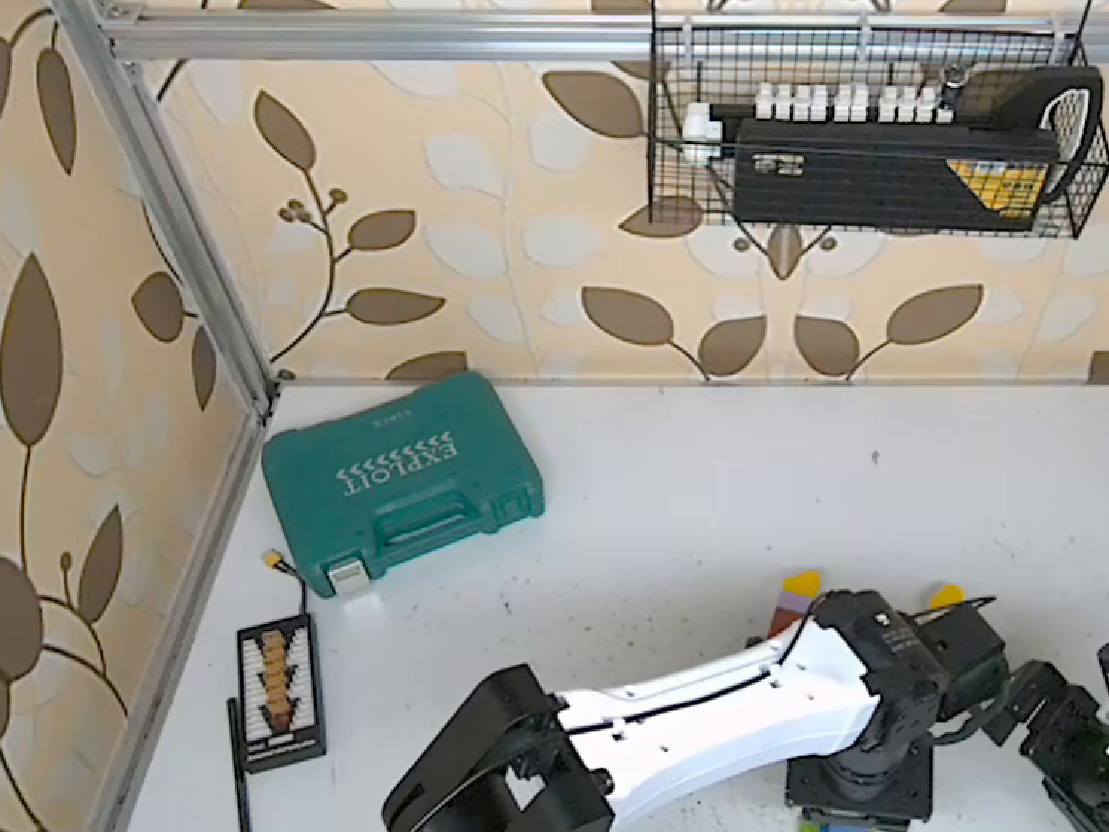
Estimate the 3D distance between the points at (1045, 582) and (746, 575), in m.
0.292
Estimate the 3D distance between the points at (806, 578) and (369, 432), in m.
0.470
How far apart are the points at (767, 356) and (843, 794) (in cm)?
61.2
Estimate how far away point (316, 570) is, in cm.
102.1
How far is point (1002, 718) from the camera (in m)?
0.768
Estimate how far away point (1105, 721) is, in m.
0.767
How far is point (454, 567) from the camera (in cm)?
107.7
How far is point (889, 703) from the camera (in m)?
0.609
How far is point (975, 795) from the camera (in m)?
0.933
